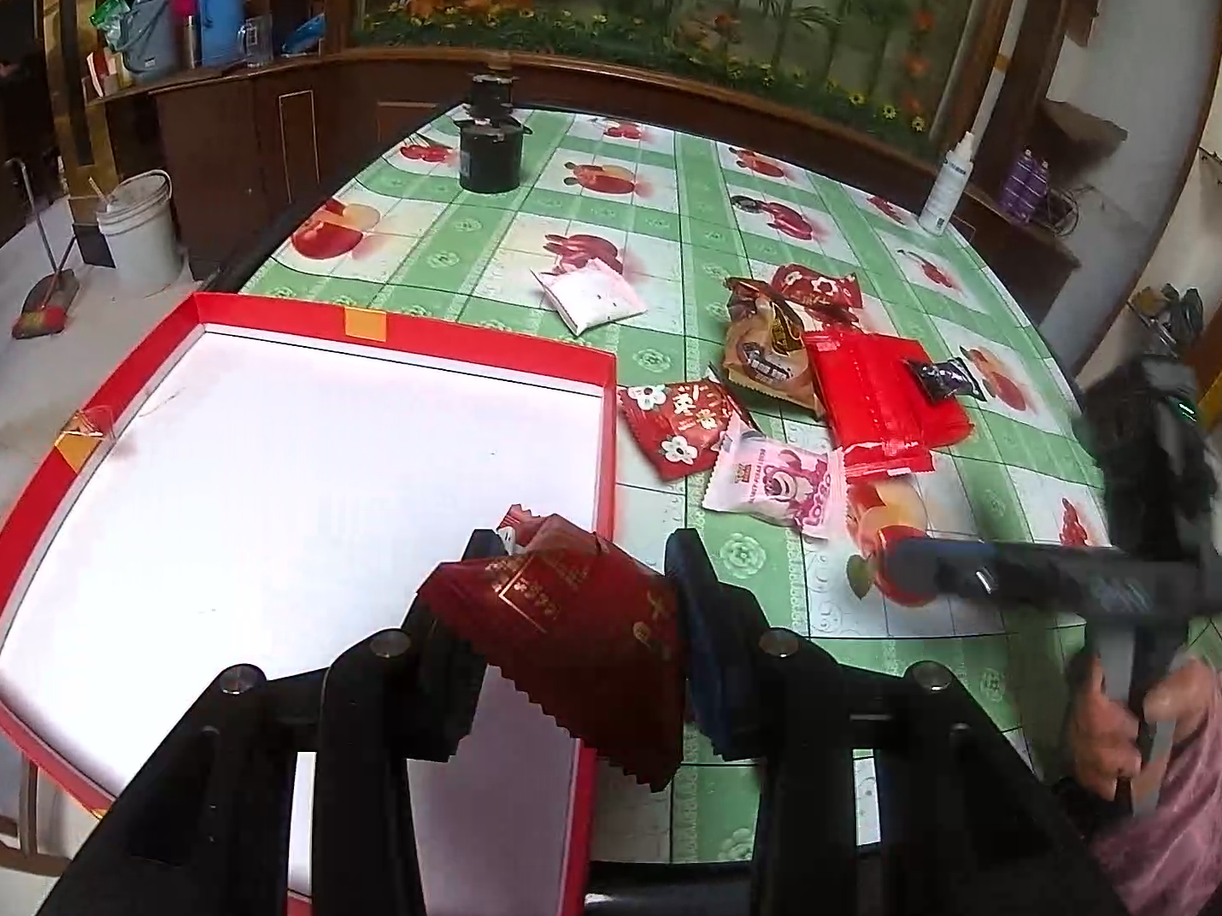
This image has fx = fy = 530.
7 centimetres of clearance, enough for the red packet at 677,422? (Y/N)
Y
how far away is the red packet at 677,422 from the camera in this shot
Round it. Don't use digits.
twenty-six centimetres
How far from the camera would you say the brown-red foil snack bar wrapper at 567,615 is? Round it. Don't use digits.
eight centimetres
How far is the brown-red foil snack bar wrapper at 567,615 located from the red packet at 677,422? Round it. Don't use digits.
nineteen centimetres
